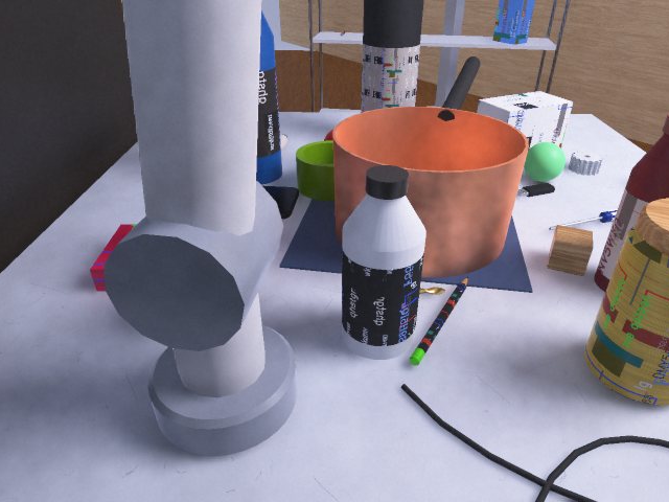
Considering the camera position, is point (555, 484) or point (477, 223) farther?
point (477, 223)

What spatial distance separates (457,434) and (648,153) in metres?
0.290

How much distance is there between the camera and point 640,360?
334mm

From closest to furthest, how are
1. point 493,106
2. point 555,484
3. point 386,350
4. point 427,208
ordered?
point 555,484
point 386,350
point 427,208
point 493,106

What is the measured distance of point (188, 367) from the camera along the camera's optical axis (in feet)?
1.009

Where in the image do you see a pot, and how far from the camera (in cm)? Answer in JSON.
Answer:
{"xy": [438, 198], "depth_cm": 43.5}

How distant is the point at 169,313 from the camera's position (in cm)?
26.5

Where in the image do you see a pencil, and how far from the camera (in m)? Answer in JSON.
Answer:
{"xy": [437, 324], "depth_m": 0.414}

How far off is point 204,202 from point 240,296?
0.168 ft

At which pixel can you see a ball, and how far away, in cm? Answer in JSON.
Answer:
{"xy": [545, 161], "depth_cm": 64.9}

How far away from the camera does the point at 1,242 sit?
0.580 m

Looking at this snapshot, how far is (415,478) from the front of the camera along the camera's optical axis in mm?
306

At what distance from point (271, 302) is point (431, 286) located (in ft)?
0.515

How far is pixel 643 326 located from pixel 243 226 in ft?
0.892

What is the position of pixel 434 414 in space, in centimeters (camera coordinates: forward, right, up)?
(34.2, 7.1, -11.6)

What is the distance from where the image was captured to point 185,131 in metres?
0.220

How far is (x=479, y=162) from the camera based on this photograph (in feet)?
1.912

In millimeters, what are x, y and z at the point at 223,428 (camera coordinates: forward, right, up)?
(302, -69, -110)

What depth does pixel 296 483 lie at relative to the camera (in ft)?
0.997
